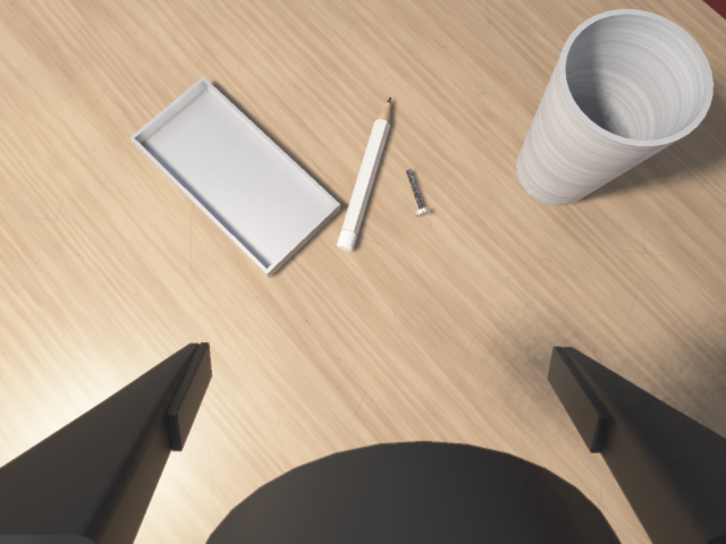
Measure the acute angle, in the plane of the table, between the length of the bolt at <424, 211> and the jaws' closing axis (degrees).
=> 73
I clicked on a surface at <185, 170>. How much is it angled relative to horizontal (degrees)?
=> 0
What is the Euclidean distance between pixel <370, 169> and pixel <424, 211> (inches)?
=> 1.8
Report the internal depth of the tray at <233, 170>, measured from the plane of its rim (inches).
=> 0.4
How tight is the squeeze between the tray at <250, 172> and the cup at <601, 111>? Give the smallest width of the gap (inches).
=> 4.8
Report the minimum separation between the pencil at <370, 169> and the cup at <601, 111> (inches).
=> 3.5
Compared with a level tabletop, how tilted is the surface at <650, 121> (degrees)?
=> 84
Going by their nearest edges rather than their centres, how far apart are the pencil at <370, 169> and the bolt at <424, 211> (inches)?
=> 0.7
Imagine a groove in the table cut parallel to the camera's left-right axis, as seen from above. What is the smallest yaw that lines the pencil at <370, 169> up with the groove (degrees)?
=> 74
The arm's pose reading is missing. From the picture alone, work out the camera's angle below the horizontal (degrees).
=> 77
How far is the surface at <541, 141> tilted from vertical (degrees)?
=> 6
